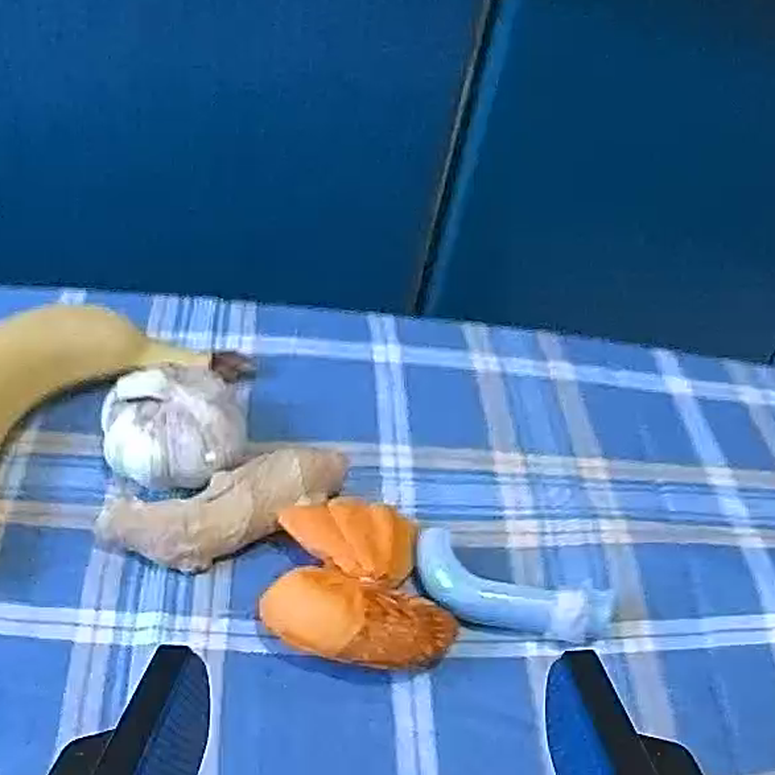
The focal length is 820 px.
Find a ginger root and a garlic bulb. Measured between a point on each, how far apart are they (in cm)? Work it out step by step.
Ginger root: pixel (193, 532), depth: about 27.1 cm
Garlic bulb: pixel (172, 425), depth: about 28.5 cm
Offset across the image: about 3.8 cm
Depth offset = 28.5 - 27.1 = 1.4 cm
Straight-line distance = sqrt(offset across the image^2 + depth offset^2) = sqrt(3.8^2 + 1.4^2) = 4.0 cm
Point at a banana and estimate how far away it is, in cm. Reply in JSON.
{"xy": [40, 354], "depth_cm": 30.5}
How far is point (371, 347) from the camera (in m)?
0.380
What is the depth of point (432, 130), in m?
0.529
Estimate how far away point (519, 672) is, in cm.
27.1
